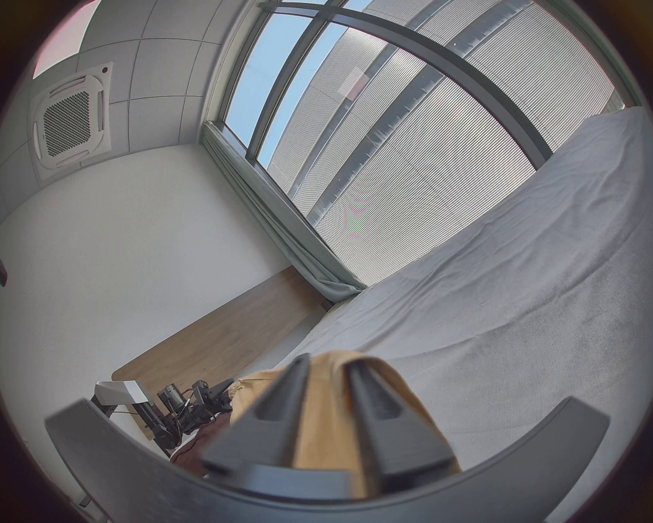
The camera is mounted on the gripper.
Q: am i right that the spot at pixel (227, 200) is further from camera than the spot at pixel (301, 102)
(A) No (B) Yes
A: B
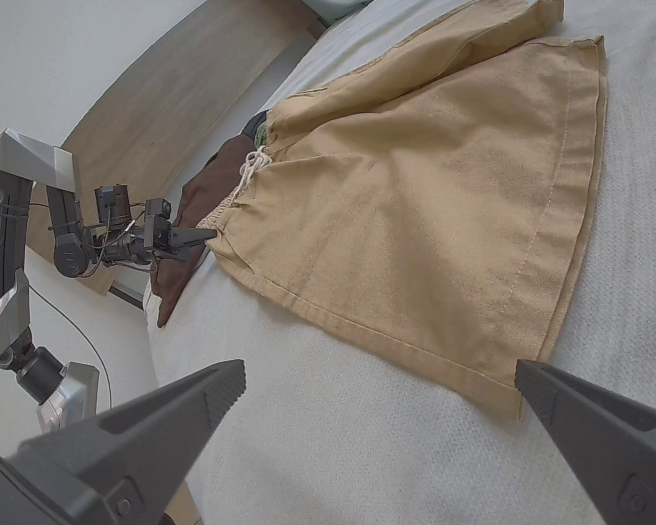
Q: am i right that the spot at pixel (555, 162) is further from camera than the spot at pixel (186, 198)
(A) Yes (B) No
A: B
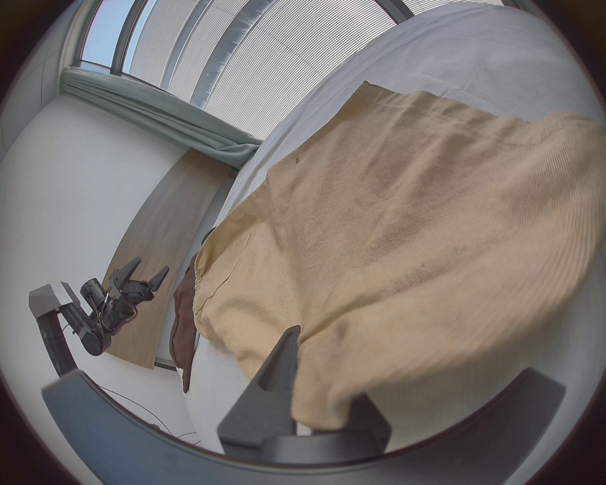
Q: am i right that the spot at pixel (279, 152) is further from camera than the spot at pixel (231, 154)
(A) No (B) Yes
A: A
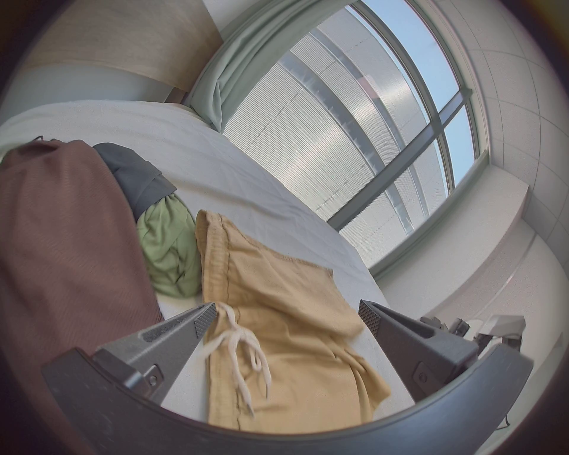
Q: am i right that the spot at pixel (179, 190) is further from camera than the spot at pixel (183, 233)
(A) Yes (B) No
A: A
